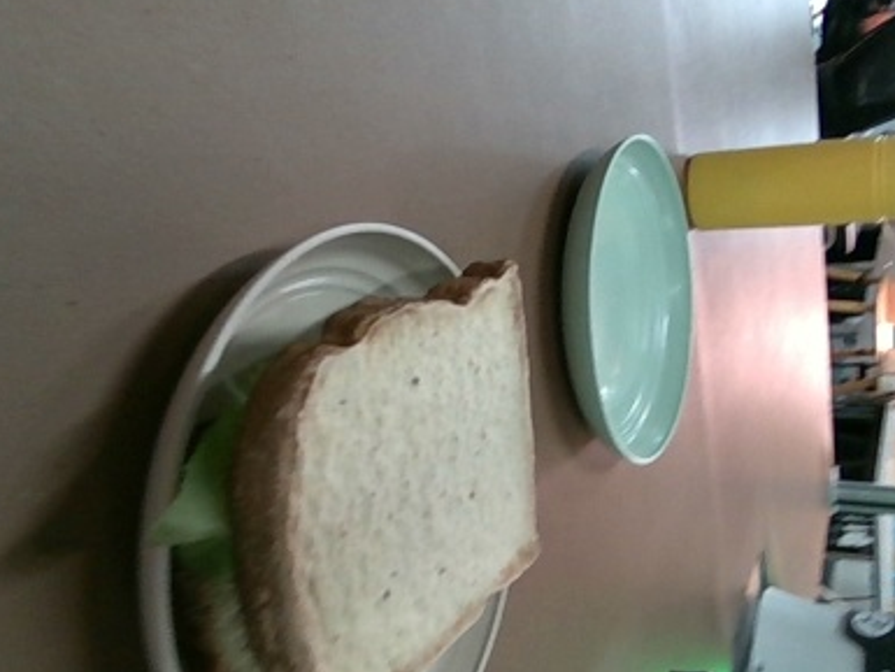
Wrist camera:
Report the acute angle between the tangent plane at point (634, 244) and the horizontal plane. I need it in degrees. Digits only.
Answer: 8
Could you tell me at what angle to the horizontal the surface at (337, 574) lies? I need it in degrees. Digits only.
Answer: 2
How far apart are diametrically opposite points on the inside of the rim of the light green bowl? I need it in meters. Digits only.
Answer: 0.20
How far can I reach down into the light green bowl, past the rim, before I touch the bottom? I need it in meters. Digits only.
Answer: 0.02
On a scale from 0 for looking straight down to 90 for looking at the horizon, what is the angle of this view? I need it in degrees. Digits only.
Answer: 60
